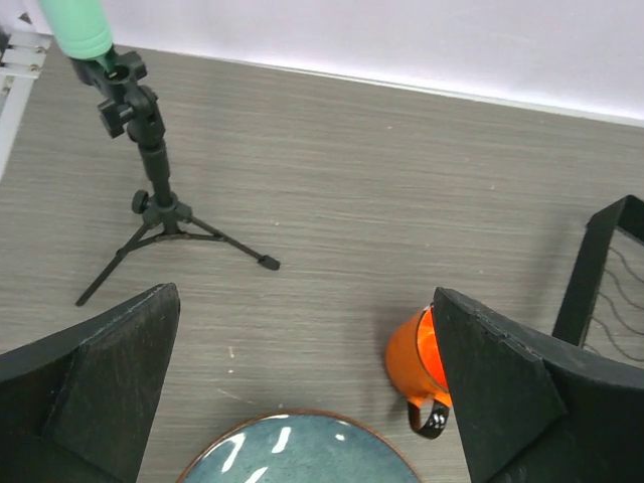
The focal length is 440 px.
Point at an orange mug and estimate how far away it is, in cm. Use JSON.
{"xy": [414, 362], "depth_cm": 36.6}
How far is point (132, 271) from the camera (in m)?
0.424
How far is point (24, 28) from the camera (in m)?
0.527
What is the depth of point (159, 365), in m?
0.130
